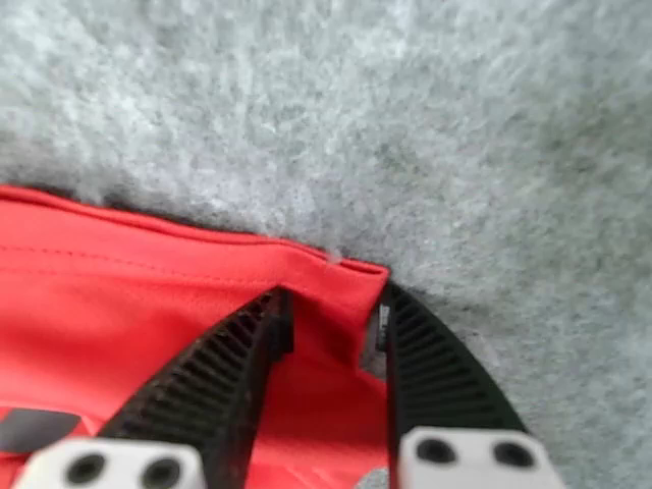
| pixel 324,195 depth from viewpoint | 10.1 centimetres. |
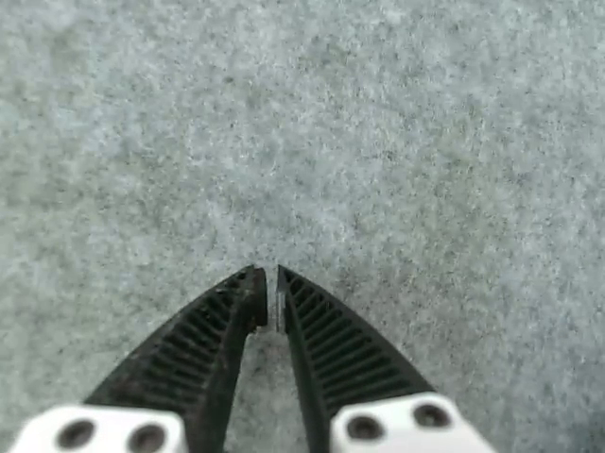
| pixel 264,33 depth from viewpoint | 15.2 centimetres. |
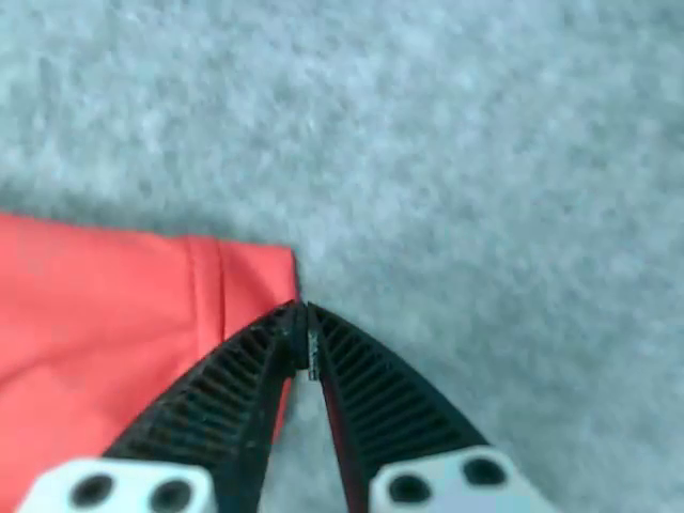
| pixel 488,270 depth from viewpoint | 12.8 centimetres. |
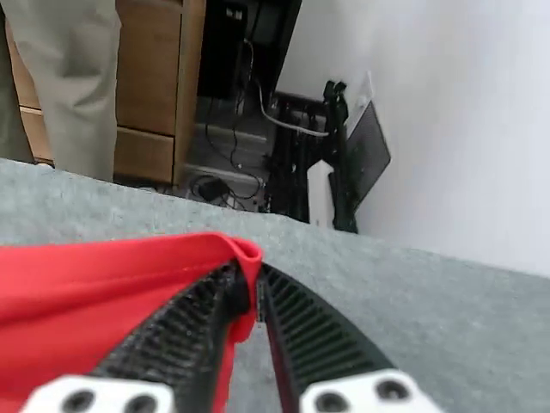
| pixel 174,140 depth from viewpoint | 99.2 centimetres. |
